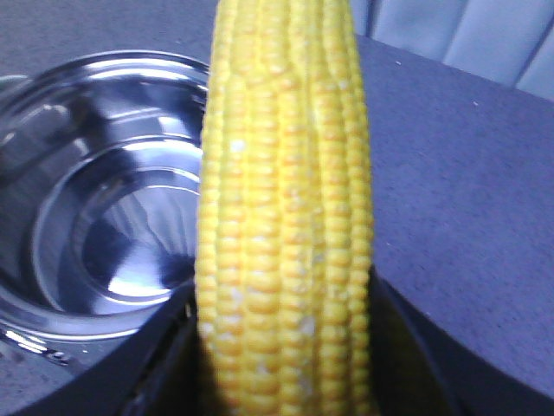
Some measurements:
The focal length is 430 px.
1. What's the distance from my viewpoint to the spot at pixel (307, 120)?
About 9.5 centimeters.
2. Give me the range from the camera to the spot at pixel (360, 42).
About 59.4 centimeters.
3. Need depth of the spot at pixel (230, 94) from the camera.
About 9.9 centimeters.
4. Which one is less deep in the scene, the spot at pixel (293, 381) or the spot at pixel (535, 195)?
The spot at pixel (293, 381).
